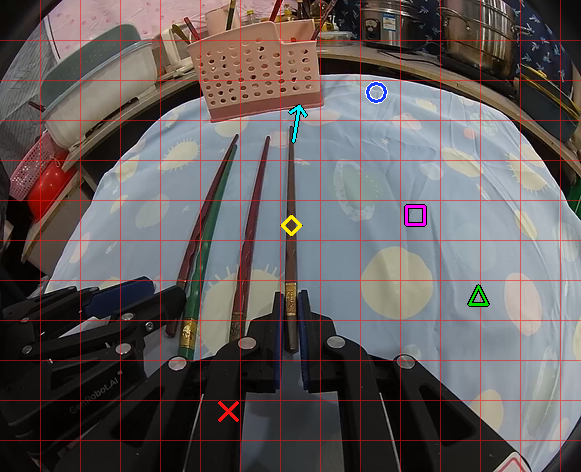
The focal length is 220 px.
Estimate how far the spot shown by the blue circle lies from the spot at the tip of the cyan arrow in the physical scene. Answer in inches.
5.0 inches

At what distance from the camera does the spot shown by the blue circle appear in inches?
10.9 inches

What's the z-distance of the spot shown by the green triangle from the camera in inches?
4.1 inches

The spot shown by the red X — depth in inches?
1.8 inches

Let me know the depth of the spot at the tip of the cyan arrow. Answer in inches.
11.3 inches

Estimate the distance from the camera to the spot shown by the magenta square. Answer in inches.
5.8 inches

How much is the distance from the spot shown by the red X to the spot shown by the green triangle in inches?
5.8 inches

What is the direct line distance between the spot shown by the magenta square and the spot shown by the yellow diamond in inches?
3.6 inches

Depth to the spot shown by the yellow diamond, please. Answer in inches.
6.2 inches

